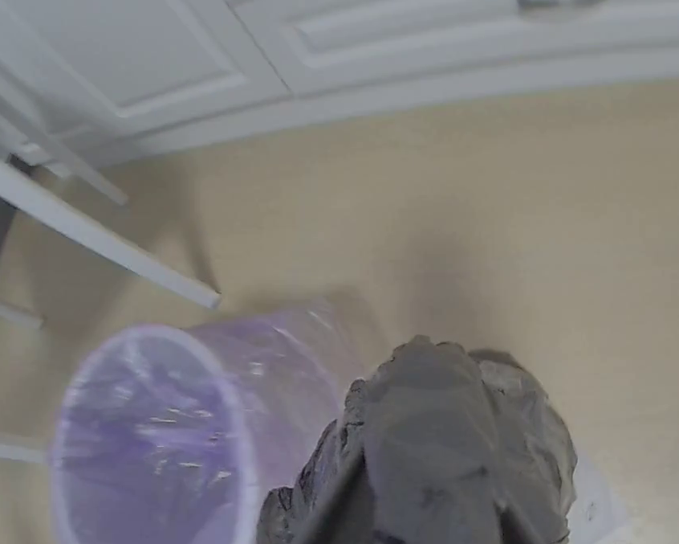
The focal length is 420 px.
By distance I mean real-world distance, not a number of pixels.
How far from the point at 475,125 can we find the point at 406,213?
166 mm

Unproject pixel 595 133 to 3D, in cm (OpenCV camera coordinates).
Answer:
(34.0, -17.8, 46.8)

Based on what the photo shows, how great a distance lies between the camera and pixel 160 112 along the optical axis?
0.685 metres

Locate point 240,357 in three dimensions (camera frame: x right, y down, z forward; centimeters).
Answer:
(-7.3, 6.3, 30.9)

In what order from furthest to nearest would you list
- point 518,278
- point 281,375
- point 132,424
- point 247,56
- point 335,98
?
point 335,98 > point 247,56 > point 518,278 > point 132,424 > point 281,375

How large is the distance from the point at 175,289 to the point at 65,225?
183 mm

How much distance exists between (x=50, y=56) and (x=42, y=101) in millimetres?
150

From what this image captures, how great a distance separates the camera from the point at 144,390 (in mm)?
380

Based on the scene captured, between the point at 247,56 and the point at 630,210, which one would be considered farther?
the point at 247,56

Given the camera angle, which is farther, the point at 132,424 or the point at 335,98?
the point at 335,98

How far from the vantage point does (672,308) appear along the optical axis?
366 millimetres

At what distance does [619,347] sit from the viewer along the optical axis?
1.256 feet

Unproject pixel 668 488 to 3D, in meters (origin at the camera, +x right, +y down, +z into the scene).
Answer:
(0.312, 0.229, 0.316)

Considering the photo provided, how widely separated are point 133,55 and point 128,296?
0.403 metres

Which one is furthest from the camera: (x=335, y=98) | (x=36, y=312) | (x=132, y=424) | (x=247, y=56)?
(x=36, y=312)

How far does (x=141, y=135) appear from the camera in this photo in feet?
2.543

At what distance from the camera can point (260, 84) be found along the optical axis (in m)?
0.596

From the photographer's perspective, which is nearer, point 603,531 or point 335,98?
point 603,531

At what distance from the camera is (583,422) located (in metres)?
0.376

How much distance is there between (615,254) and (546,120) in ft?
0.706

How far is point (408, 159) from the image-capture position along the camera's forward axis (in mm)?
579

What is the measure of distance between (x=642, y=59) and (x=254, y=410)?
608 millimetres

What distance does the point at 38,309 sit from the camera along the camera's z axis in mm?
848
